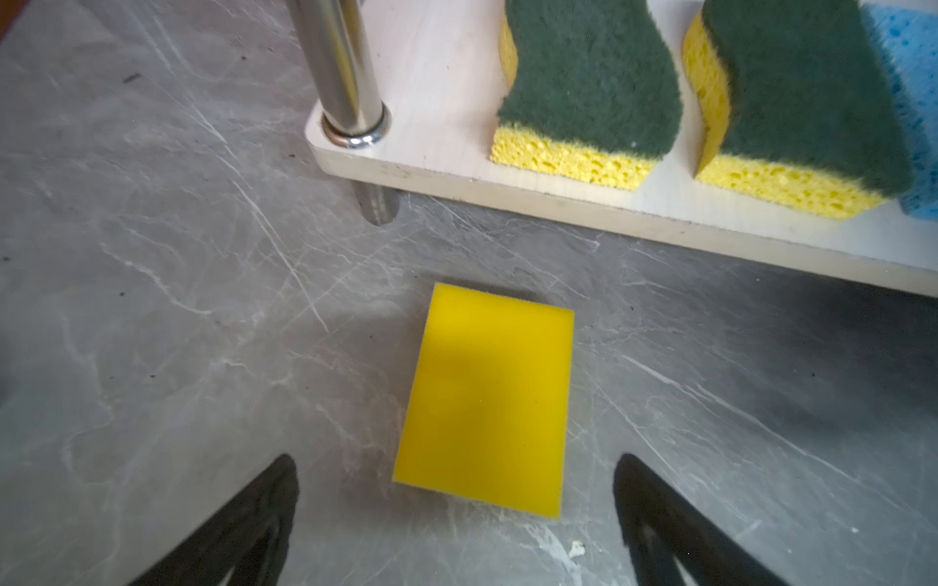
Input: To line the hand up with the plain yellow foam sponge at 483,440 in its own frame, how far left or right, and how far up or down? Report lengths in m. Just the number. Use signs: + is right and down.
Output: 0.012, 0.031
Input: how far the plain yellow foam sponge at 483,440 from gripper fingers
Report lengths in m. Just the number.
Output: 0.050
